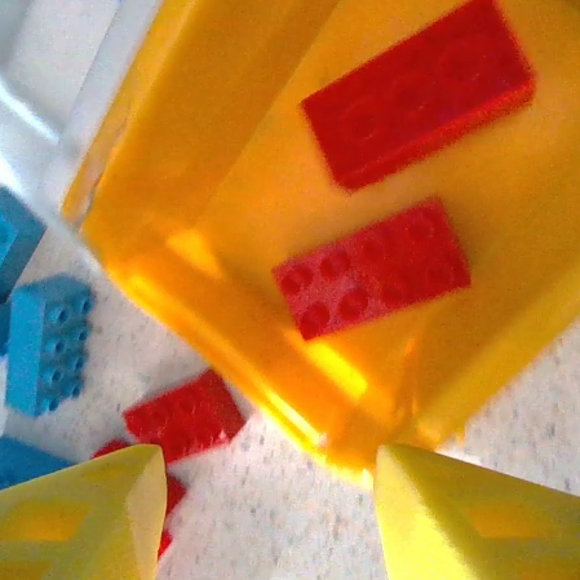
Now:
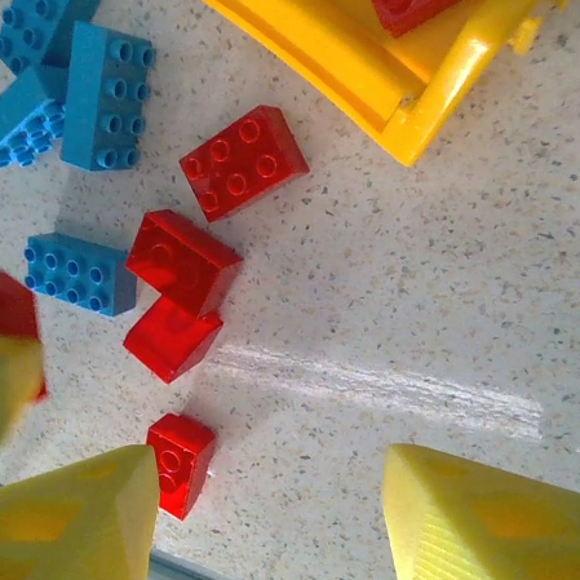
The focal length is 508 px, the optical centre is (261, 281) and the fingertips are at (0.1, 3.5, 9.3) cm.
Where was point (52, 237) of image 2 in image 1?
[1, 445]
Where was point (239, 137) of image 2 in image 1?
[177, 409]
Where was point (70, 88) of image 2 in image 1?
[12, 342]
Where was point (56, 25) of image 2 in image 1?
out of view
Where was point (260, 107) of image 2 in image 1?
[196, 375]
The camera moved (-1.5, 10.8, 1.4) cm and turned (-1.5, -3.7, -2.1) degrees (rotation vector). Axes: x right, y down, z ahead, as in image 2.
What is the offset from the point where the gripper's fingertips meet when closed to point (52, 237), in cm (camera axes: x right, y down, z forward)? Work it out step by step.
Same point in image 1: (1, 445)
Lens distortion: small
Corrected for the turn = (1, 445) rotated by (1.5, 3.7, 2.1) degrees = (38, 417)
Parallax in y = 417 - 237 = 180 px
Pixels from centre = 417 - 281 = 136 px
Depth = (focal length · move down - pixels from centre · move ahead) / parallax = (508 · 10.8 - 136 · 1.4) / 180 = (5486.4 - 190.4) / 180 = 5296 / 180 = 29.4 cm
Right of the camera = (x - centre x) · depth / focal length = (52 - 261) · 29.4 / 508 = -12.1 cm
Down from the camera = (y - centre y) · depth / focal length = (237 - 281) · 29.4 / 508 = -2.5 cm
From the fingertips = (right, down, depth) - fingertips = (-12.1, -2.5, 29.4) - (0.1, 3.5, 9.3) = (-12.2, -6.0, 20.1) cm
Is that point where the fingertips would close? no
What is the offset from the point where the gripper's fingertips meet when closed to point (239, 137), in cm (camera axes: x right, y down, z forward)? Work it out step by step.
Same point in image 1: (177, 409)
Lens distortion: small
Corrected for the turn = (177, 409) rotated by (1.5, 3.7, 2.1) degrees = (206, 391)
Parallax in y = 391 - 137 = 254 px
Pixels from centre = 391 - 281 = 110 px
Depth = (focal length · move down - pixels from centre · move ahead) / parallax = (508 · 10.8 - 110 · 1.4) / 254 = (5486.4 - 154) / 254 = 5332.4 / 254 = 21.0 cm
Right of the camera = (x - centre x) · depth / focal length = (239 - 261) · 21.0 / 508 = -0.9 cm
Down from the camera = (y - centre y) · depth / focal length = (137 - 281) · 21.0 / 508 = -6.0 cm
From the fingertips = (right, down, depth) - fingertips = (-0.9, -6.0, 21.0) - (0.1, 3.5, 9.3) = (-1.0, -9.5, 11.7) cm
Is that point where the fingertips would close? no
